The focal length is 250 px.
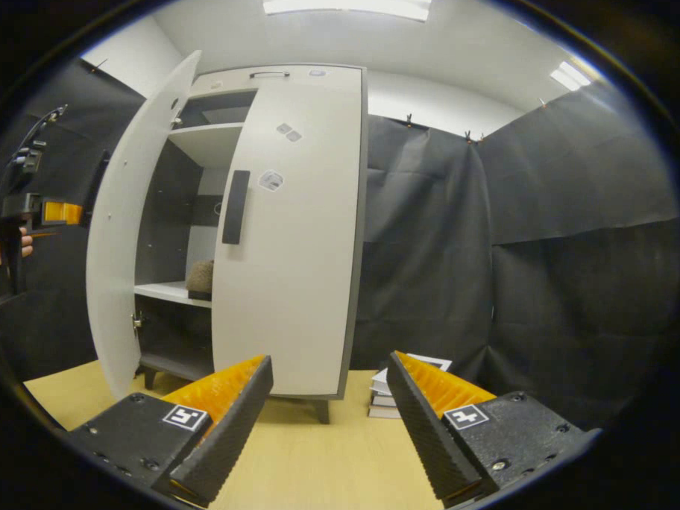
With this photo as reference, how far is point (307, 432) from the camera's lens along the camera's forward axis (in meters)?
0.372

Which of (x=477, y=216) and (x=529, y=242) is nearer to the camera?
(x=529, y=242)

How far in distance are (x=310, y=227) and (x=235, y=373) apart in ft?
1.138

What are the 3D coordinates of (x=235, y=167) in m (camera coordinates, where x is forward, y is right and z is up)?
(0.406, -0.200, 0.197)

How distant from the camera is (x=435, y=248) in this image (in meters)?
1.020

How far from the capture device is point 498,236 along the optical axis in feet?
3.148

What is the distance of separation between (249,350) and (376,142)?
1.105 m

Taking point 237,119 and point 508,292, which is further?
point 508,292

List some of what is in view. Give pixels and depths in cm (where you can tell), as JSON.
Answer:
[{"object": "cabinet", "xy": [242, 236], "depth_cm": 40.3}, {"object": "floor", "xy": [309, 467]}, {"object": "white shelf", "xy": [171, 292], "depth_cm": 42.6}]

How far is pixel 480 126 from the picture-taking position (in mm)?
1094

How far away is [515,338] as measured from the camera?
32.21 inches

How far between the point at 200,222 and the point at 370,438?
0.832 metres

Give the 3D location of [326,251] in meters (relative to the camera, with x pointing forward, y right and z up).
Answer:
(0.435, -0.025, 0.007)

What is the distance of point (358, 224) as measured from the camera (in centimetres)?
45.2

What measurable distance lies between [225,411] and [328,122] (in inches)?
21.90

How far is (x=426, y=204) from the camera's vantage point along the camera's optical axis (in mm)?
1031

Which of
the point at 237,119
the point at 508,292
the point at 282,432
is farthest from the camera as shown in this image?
the point at 508,292

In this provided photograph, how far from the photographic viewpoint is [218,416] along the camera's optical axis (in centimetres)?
6.7
